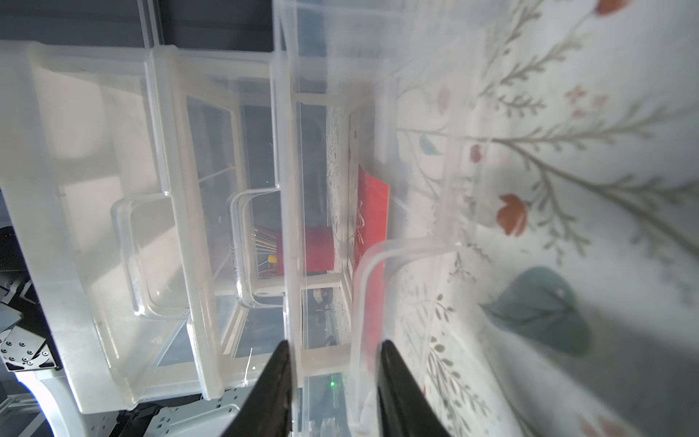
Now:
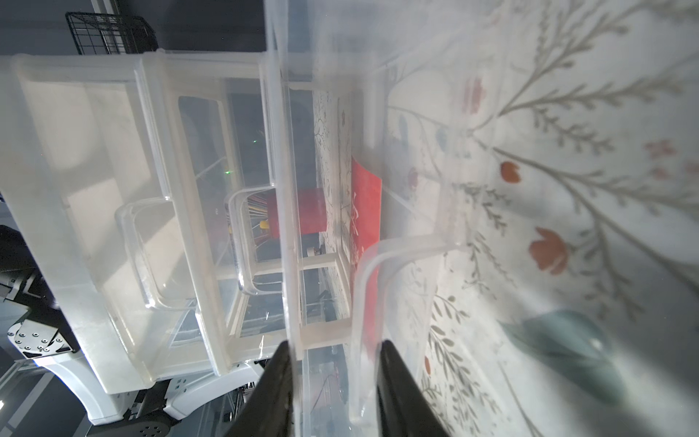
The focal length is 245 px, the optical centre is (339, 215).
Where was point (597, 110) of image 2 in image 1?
[530, 79]
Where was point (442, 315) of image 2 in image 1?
[433, 319]
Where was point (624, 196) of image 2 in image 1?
[559, 142]
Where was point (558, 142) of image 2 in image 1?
[507, 115]
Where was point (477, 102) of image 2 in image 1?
[447, 103]
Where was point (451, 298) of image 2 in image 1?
[439, 297]
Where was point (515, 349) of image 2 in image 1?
[496, 330]
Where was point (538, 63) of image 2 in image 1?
[487, 58]
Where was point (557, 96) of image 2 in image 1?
[502, 78]
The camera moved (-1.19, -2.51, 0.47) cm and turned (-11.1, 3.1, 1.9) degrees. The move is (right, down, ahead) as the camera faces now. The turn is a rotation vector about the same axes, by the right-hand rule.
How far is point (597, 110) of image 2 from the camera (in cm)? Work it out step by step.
Match in image 1: (530, 79)
Lens distortion: small, but non-square pixels can throw off triangulation
Depth by eye ≈ 5.4 cm
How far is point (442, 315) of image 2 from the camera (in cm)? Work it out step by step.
Match in image 1: (433, 319)
Lens distortion: small
Corrected for the turn = (433, 319) rotated by (11.1, -3.1, -1.9) degrees = (416, 263)
Shift in y = 263 − 315 = -52 px
Pixels from centre = 263 − 215 = 48 px
Depth = (focal length × move down − pixels from centre × move ahead) / shift = (245 × (-2.51) − 48 × 0.47) / (-52) = (-614.95 − 22.56) / (-52) = -637.51 / (-52) = 12.3 cm
